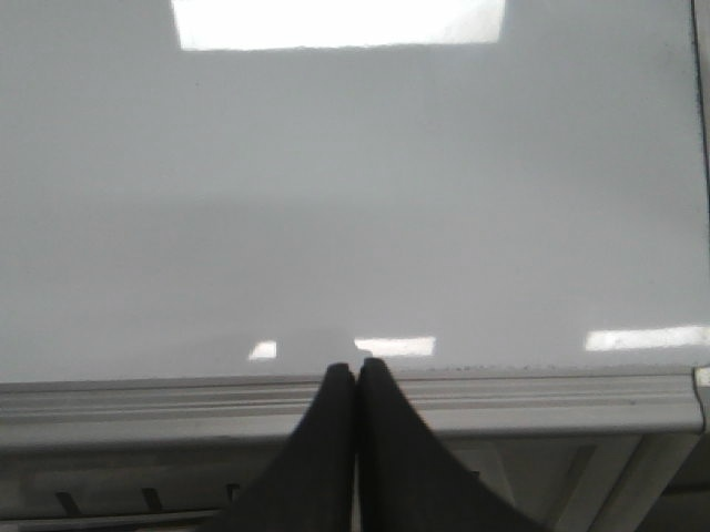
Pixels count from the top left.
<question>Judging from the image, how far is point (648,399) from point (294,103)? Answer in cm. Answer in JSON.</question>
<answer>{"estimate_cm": 15.5}</answer>
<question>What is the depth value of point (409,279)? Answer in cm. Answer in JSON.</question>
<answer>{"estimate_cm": 18.7}</answer>
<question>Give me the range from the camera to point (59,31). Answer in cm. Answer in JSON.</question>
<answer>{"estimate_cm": 18.3}</answer>
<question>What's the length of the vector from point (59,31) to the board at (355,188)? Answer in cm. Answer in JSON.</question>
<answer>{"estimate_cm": 11.2}</answer>
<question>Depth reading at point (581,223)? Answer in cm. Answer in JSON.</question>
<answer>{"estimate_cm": 19.4}</answer>
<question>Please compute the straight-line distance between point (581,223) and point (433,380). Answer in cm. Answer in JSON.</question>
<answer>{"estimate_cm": 7.7}</answer>
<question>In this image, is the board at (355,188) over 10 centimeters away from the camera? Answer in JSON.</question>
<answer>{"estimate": true}</answer>
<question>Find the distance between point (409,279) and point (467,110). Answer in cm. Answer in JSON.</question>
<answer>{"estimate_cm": 6.4}</answer>
